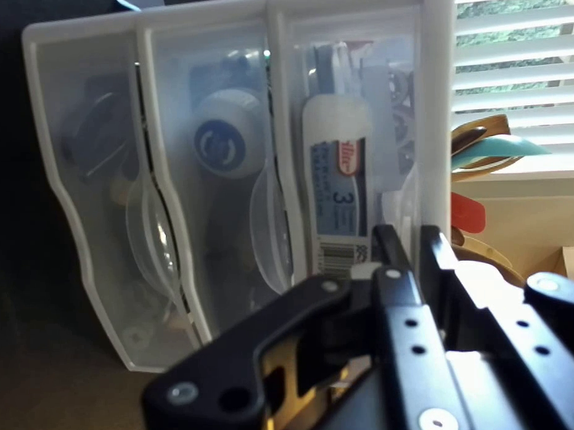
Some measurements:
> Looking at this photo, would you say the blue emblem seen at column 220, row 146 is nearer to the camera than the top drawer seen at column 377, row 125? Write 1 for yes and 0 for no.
0
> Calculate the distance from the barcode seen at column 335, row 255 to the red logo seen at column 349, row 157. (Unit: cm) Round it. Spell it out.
Four centimetres.
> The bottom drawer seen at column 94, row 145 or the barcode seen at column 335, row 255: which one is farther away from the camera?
The bottom drawer.
